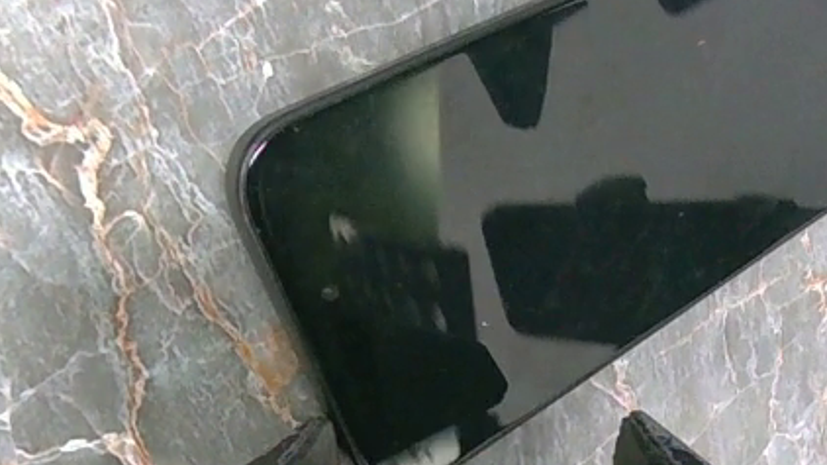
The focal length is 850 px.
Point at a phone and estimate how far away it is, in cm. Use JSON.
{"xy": [500, 203], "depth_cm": 15.5}
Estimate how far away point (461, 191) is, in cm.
15.0
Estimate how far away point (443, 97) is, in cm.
14.5
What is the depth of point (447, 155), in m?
0.15
